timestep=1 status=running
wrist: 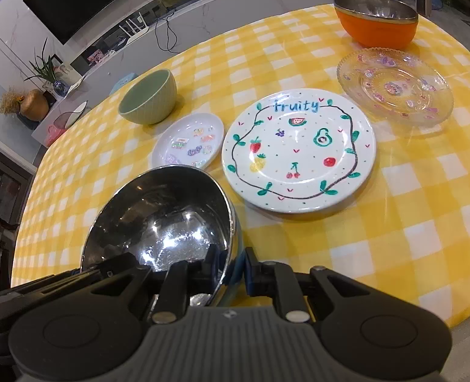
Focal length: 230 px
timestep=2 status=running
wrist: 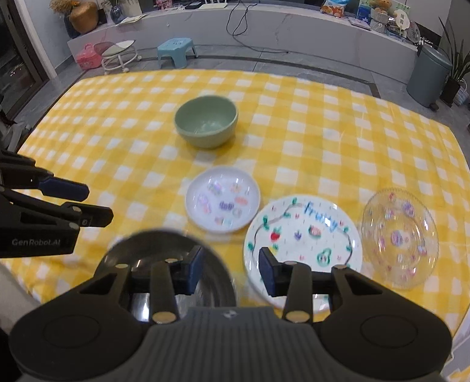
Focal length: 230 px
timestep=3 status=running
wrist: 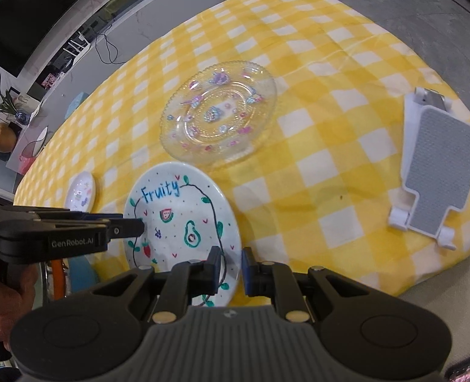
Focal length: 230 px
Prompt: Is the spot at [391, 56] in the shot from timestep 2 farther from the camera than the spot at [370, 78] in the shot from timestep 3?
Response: yes

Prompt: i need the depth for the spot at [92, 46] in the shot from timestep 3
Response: about 117.8 cm

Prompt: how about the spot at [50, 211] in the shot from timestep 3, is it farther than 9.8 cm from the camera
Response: yes

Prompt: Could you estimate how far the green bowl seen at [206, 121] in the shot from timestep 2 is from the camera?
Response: about 37.4 cm

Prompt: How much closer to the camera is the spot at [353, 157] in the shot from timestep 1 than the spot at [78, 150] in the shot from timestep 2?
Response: 21.7 cm

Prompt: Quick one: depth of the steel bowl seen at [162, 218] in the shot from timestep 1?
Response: about 18.3 cm

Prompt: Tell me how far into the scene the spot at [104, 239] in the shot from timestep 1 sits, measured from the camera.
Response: about 16.0 cm

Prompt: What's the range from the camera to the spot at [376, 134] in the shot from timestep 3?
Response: about 18.0 cm

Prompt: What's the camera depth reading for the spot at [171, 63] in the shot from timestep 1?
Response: about 45.1 cm

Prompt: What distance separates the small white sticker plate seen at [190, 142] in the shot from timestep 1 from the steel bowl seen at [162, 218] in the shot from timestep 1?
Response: about 12.5 cm

